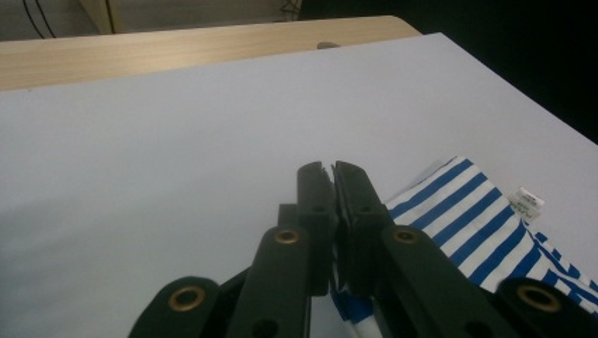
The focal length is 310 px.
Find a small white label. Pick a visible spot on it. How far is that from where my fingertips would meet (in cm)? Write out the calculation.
Where the fingertips would meet: at (325, 188), depth ≈ 11.4 cm
Small white label: at (528, 203), depth ≈ 28.9 cm
Forward = object depth − fingertip depth = 28.9 − 11.4 = 17.5 cm
Right of the fingertips ≈ 20.8 cm
Down from the fingertips ≈ 2.6 cm
Straight-line distance = √(forward² + right² + down²) = √(17.5² + 20.8² + 2.6²) = 27.3 cm
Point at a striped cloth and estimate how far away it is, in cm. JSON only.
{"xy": [473, 217], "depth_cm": 26.8}
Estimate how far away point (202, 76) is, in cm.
30.2
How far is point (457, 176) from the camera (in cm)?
29.7
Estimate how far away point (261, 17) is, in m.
1.72
